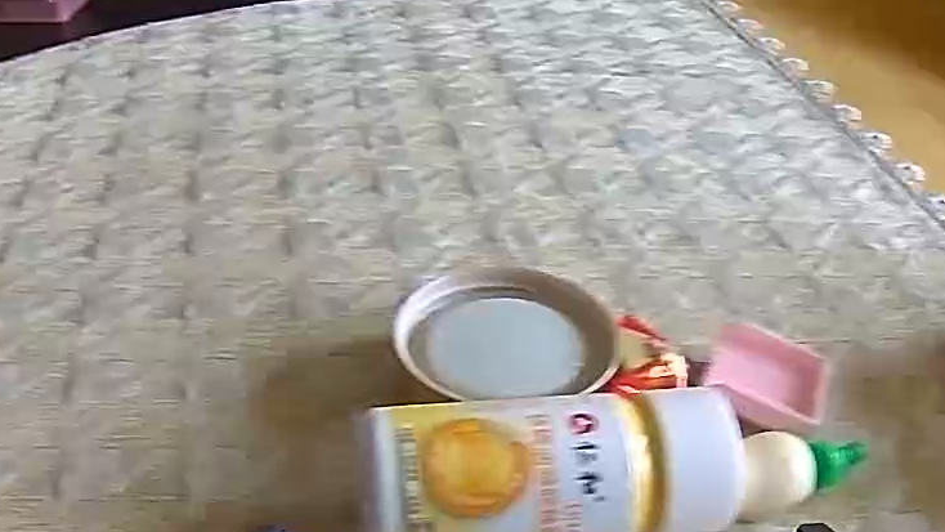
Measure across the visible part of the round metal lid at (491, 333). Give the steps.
Physical size ≈ 7.8 cm
Opposite edges: (392, 340), (616, 326)
Size in the image = sqrt((616 - 392)^2 + (340 - 326)^2) = 224 px
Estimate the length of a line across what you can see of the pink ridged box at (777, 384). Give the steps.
Physical size ≈ 4.7 cm
Opposite edges: (709, 356), (825, 404)
Size in the image = sqrt((825 - 709)^2 + (404 - 356)^2) = 126 px
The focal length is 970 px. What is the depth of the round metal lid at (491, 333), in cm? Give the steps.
Distance from the camera = focal length * physical size / size in the image = 970 * 7.8 / 224 = 33.8 cm
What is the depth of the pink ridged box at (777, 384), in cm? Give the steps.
Distance from the camera = focal length * physical size / size in the image = 970 * 4.7 / 126 = 36.2 cm
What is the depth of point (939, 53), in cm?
64.2
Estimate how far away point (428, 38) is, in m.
0.593
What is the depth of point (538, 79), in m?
0.552
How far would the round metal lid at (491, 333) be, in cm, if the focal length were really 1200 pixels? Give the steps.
Distance from the camera = focal length * physical size / size in the image = 1200 * 7.8 / 224 = 41.8 cm
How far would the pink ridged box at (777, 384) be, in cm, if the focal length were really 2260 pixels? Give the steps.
Distance from the camera = focal length * physical size / size in the image = 2260 * 4.7 / 126 = 84.3 cm
